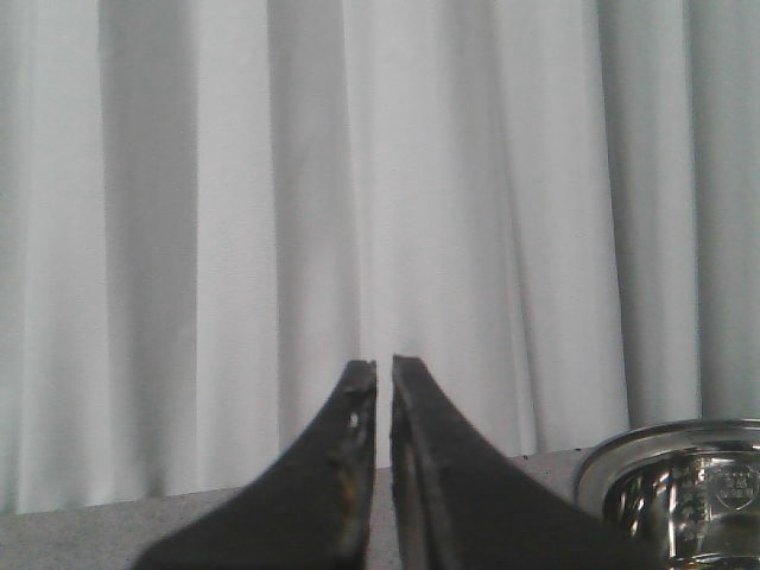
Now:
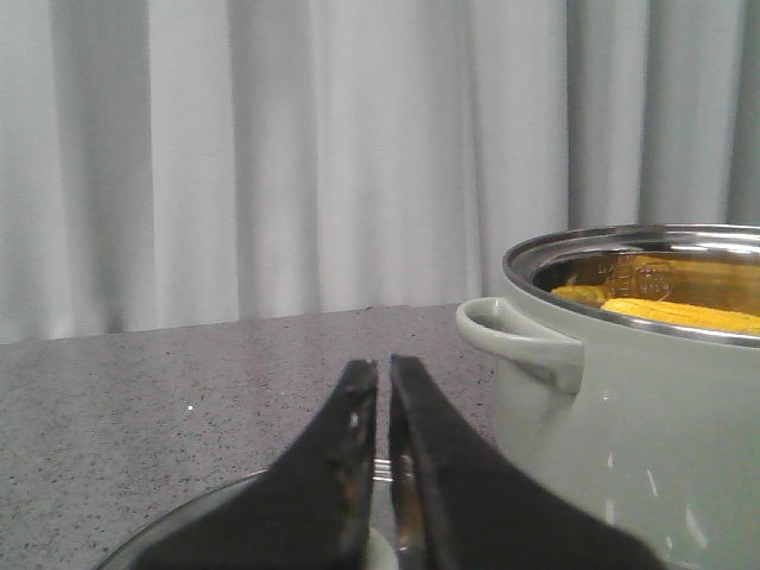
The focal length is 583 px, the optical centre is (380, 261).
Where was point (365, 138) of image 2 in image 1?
[407, 288]
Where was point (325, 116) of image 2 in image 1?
[367, 268]
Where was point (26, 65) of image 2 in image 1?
[80, 238]
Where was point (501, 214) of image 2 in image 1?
[552, 359]
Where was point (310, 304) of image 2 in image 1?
hidden
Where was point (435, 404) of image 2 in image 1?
on the gripper
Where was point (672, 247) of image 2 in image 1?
[753, 446]
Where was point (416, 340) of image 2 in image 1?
hidden
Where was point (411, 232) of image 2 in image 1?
[458, 382]
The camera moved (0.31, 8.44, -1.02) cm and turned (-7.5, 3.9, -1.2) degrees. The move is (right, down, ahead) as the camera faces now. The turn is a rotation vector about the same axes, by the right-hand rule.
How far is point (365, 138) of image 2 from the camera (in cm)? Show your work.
In image 1: (407, 288)
Lens distortion: small
Without the rotation = (407, 288) rotated by (7.5, -3.9, 1.2) degrees = (367, 212)
Parallax in y = 212 - 138 = 74 px
Pixels from centre = 212 - 261 = -49 px
Depth = (focal length * move down - pixels from centre * move ahead) / parallax = (583 * 8.44 - (-49) * (-1.02)) / 74 = (4920.52 - 49.98) / 74 = 4870.54 / 74 = 65.8 cm
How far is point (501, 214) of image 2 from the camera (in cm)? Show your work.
In image 1: (552, 359)
Lens distortion: small
Without the rotation = (552, 359) rotated by (7.5, -3.9, 1.2) degrees = (506, 284)
Parallax in y = 284 - 214 = 70 px
Pixels from centre = 284 - 261 = 23 px
Depth = (focal length * move down - pixels from centre * move ahead) / parallax = (583 * 8.44 - 23 * (-1.02)) / 70 = (4920.52 - (-23.46)) / 70 = 4943.98 / 70 = 70.6 cm
